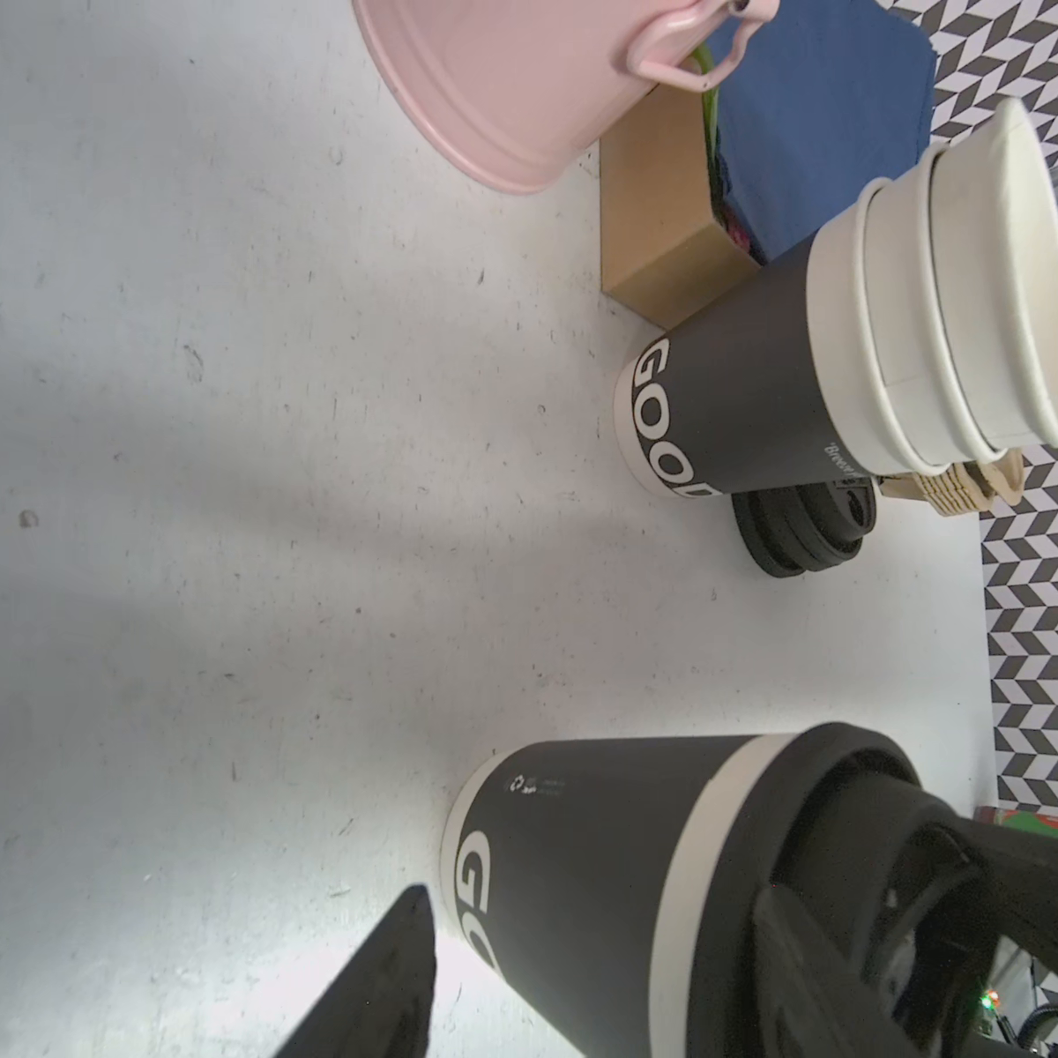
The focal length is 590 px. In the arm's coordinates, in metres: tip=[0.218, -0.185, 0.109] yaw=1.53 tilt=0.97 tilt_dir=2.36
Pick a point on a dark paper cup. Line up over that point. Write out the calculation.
Dark paper cup: pixel (587, 871)
Where the gripper would land: (570, 905)
Error right in the picture ≈ 0.026 m
Error up in the picture ≈ -0.005 m, ignoring height (the point only appears above the landing spot because of the viewpoint)
Picture right, in the arm's axes = (cos(yaw), sin(yaw)) = (cos(1.53), sin(1.53)) = (0.041, 0.999)
Picture up, in the arm's axes = (-sin(yaw), cos(yaw)) = (-0.999, 0.041)
Move = error right × picture right + error up × picture up = 0.026 × (0.041, 0.999) + (-0.005) × (-0.999, 0.041) = (0.006, 0.026) m
New position = tip + move = (0.218, -0.185) + (0.006, 0.026) = (0.224, -0.159) m
Distance to move = √(0.006² + 0.026²) = 0.027 m
Lined up already (within 0.02 m)? 0.027 ≥ 0.02, so no
